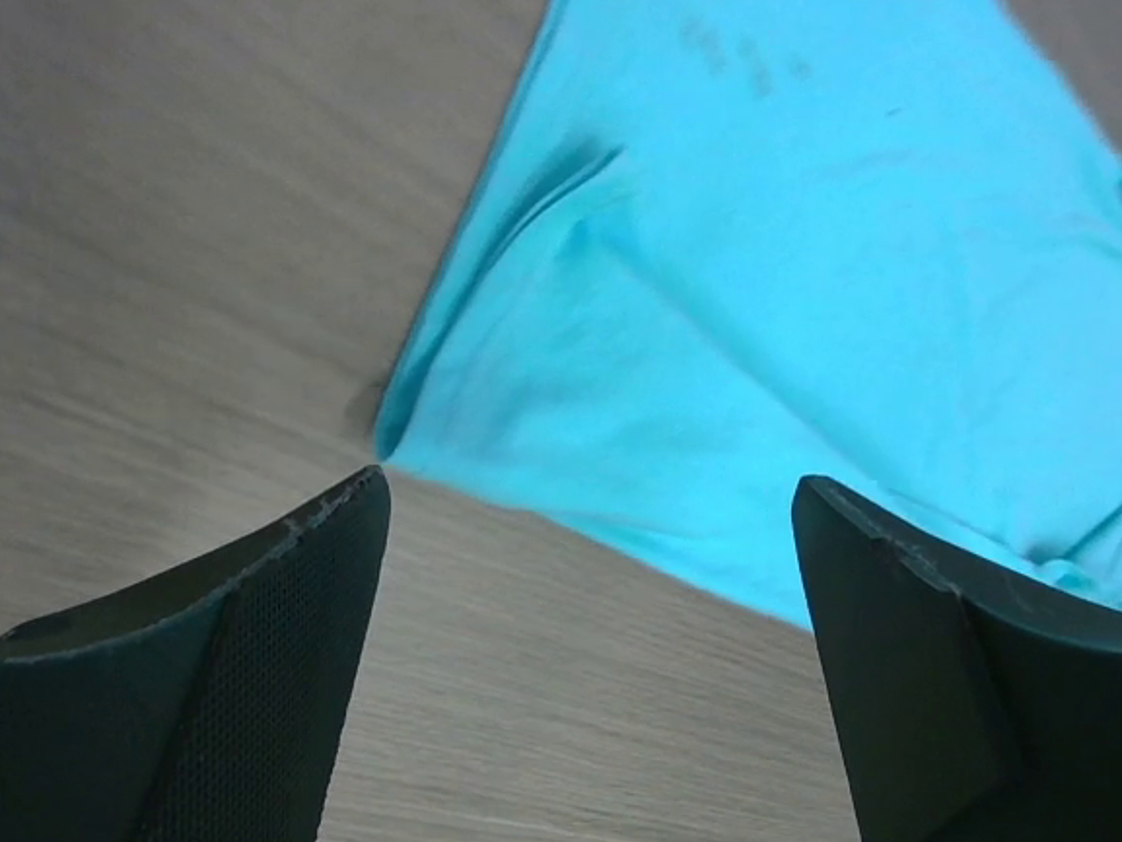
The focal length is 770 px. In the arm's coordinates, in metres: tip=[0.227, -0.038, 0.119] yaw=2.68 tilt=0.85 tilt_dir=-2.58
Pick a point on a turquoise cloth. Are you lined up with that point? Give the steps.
Turquoise cloth: pixel (796, 226)
Going straight down, the gripper lands at: (424, 397)
Gap right in the image ≈ 0.167 m
Gap up in the image ≈ 0.056 m
Image right, in the arm's axes = (cos(yaw), sin(yaw)) = (cos(2.68), sin(2.68)) = (-0.895, 0.445)
Image up, in the arm's axes = (-sin(yaw), cos(yaw)) = (-0.445, -0.895)
Move = gap right * image right + gap up * image up = 0.167 * (-0.895, 0.445) + 0.056 * (-0.445, -0.895) = (-0.174, 0.024) m
Target = tip + move = (0.227, -0.038) + (-0.174, 0.024) = (0.053, -0.014) m
Length of the move = sqrt((-0.174)^2 + 0.024^2) = 0.176 m
Lined up (within 0.02 m)? 0.176 >= 0.02, so no
